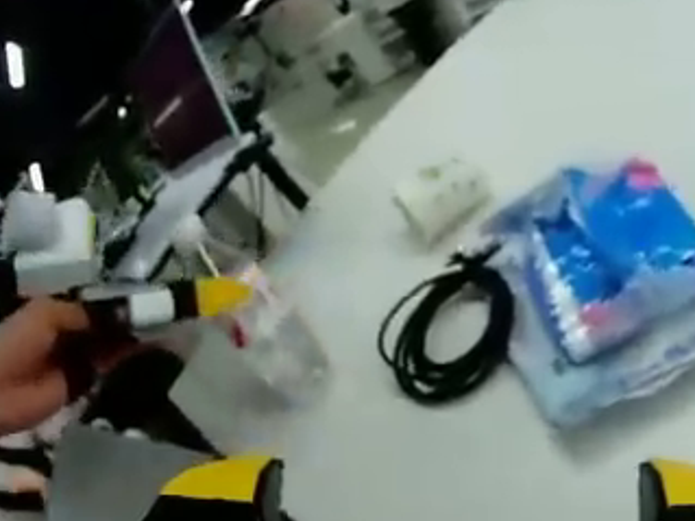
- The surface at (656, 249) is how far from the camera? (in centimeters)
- 22.9 centimeters or so.
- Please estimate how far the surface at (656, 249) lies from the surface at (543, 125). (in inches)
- I get 10.9 inches.
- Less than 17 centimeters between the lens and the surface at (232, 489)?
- Yes
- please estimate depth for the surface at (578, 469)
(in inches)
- I'd say 7.9 inches.
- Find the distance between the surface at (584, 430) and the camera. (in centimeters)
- Approximately 21.4 centimeters.
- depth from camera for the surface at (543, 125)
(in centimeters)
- 46.3 centimeters or so.
